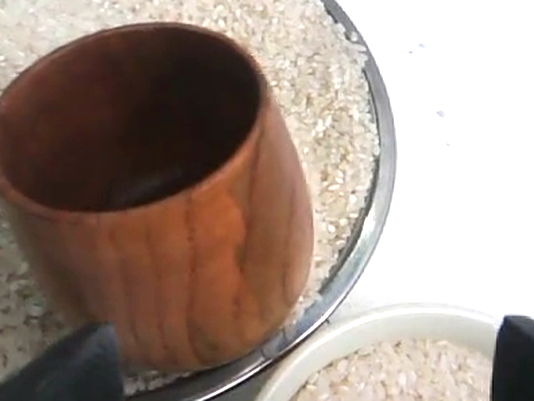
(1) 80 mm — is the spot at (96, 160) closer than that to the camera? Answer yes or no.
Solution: No.
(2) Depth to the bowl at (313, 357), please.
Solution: About 187 mm.
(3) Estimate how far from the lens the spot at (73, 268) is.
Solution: About 144 mm.
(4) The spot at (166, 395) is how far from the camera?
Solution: About 190 mm.
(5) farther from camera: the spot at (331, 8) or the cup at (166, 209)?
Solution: The spot at (331, 8).
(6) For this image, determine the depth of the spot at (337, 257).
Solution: About 224 mm.
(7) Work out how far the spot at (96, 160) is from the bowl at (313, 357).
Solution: About 83 mm.
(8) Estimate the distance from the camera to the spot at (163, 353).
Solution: About 166 mm.
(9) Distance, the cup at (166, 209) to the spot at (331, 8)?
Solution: About 176 mm.
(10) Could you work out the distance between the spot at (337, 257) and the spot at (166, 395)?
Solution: About 73 mm.
